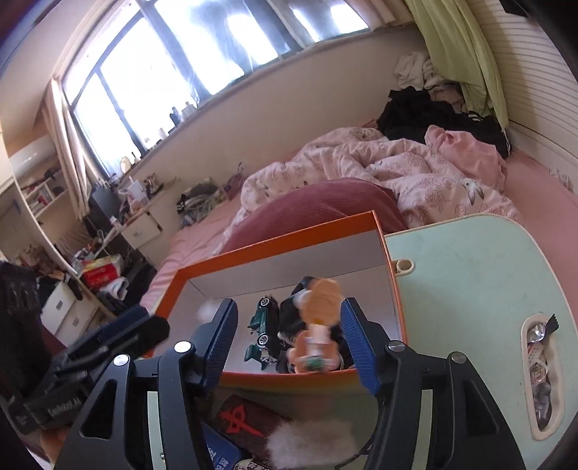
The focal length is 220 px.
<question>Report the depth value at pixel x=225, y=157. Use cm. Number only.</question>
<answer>132.5</answer>
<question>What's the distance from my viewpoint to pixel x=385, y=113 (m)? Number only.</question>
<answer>0.901</answer>
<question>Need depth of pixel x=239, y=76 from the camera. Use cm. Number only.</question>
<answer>107.2</answer>
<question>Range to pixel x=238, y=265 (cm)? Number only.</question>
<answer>25.5</answer>
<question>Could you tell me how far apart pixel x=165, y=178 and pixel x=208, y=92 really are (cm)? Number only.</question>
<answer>69.3</answer>
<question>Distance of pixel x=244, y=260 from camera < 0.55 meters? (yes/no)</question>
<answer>Yes</answer>
